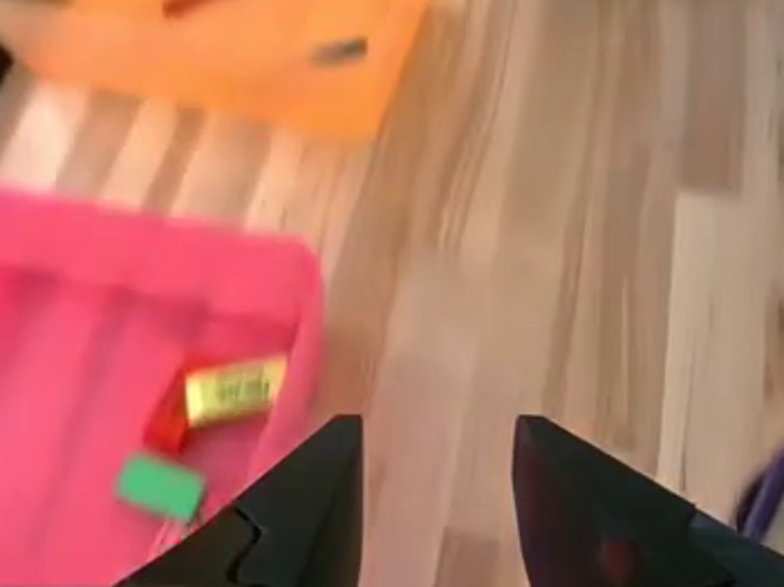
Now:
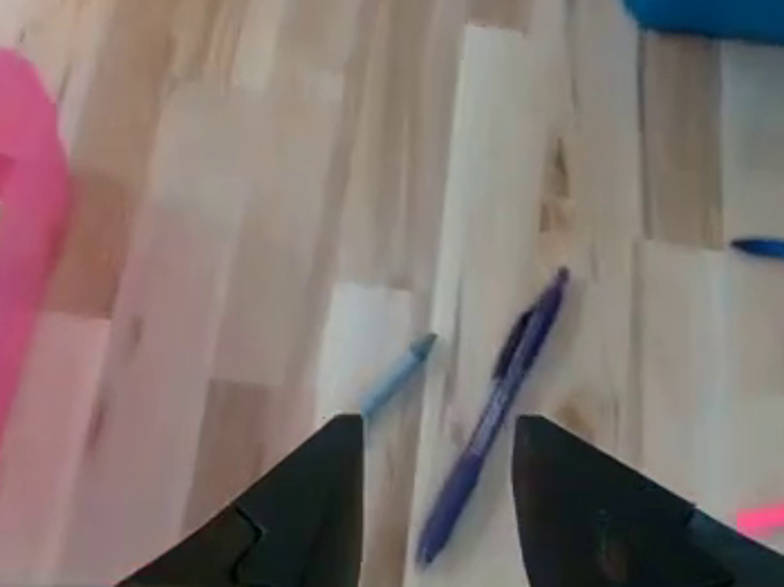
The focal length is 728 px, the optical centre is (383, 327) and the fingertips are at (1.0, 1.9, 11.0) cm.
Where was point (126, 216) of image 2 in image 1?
[369, 371]
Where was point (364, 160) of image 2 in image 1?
[585, 322]
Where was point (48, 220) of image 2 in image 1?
[306, 376]
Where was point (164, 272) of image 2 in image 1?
[403, 423]
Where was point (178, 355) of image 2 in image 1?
[417, 502]
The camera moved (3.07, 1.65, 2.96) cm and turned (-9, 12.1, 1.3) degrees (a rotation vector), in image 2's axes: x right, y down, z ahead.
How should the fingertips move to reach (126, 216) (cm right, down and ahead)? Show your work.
Same point in image 1: (369, 371)
Lens distortion: small
Corrected for the turn = (369, 371) rotated by (9, -12.1, -1.3) degrees = (211, 258)
Shift in x = 211 − 126 = 85 px
Pixels from centre = 211 − 383 = -172 px
Depth = (focal length × move right − pixels from centre × move ahead) / shift = (728 × 3.07 − (-172) × 2.96) / 85 = (2234.96 − (-509.12)) / 85 = 2744.08 / 85 = 32.3 cm
Right of the camera = (x − centre x) × depth / focal length = (126 − 383) × 32.3 / 728 = -11.4 cm
Down from the camera = (y − centre y) × depth / focal length = (216 − 327) × 32.3 / 728 = -4.9 cm
Offset = (right, down, depth) − fingertips = (-11.4, -4.9, 32.3) − (1.0, 1.9, 11.0) = (-12.4, -6.8, 21.3) cm
Between the fingers? no
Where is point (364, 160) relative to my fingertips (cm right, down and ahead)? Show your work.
Same point in image 1: (585, 322)
Lens distortion: small
Corrected for the turn = (585, 322) rotated by (9, -12.1, -1.3) degrees = (426, 206)
Shift in x = 426 − 364 = 62 px
Pixels from centre = 426 − 383 = 43 px
Depth = (focal length × move right − pixels from centre × move ahead) / shift = (728 × 3.07 − 43 × 2.96) / 62 = (2234.96 − 127.28) / 62 = 2107.68 / 62 = 34.0 cm
Right of the camera = (x − centre x) × depth / focal length = (364 − 383) × 34.0 / 728 = -0.9 cm
Down from the camera = (y − centre y) × depth / focal length = (160 − 327) × 34.0 / 728 = -7.8 cm
Offset = (right, down, depth) − fingertips = (-0.9, -7.8, 34.0) − (1.0, 1.9, 11.0) = (-1.9, -9.7, 23.0) cm
Between the fingers? no
